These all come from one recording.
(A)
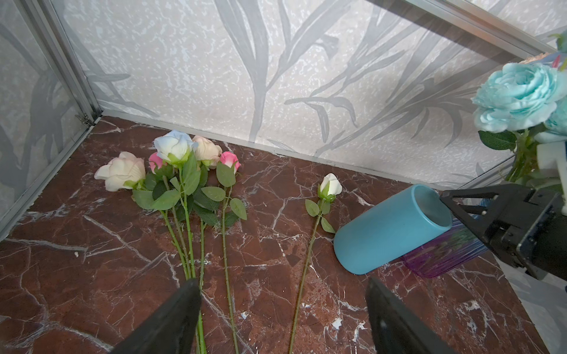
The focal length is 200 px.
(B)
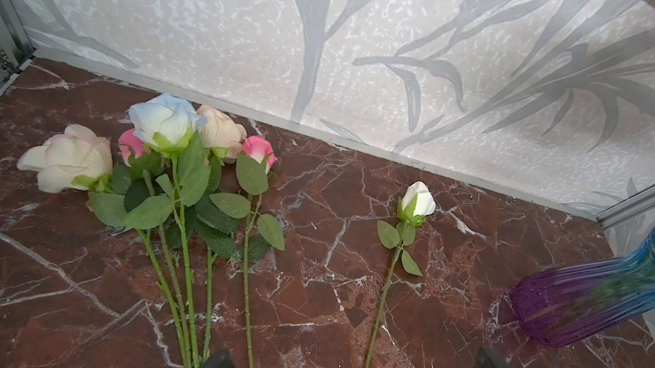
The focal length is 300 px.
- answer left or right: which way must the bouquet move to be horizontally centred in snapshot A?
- left
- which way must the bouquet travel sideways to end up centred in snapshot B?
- right
